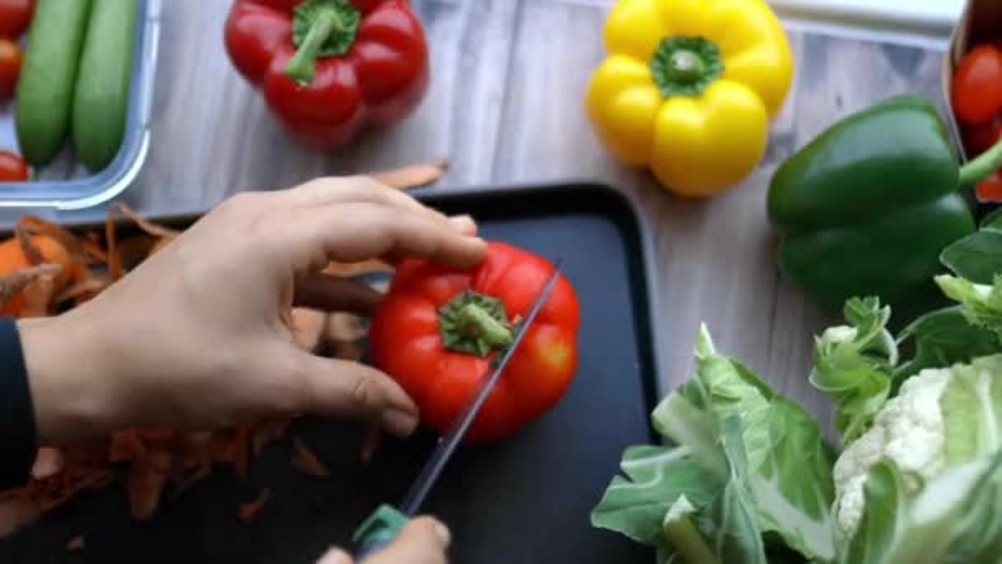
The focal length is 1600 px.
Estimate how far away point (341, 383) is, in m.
0.594
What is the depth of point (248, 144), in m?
0.739
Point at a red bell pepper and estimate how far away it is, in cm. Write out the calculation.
Location: (473, 335)
Opposite edges: (369, 330), (575, 348)
Apparent span = √((575 − 369)² + (348 − 330)²) = 207 px
Real span ≈ 8.0 cm
Distance from the camera = focal length × real span ÷ apparent span = 1600 × 8.0 ÷ 207 = 61.8 cm
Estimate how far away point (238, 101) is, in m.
0.746
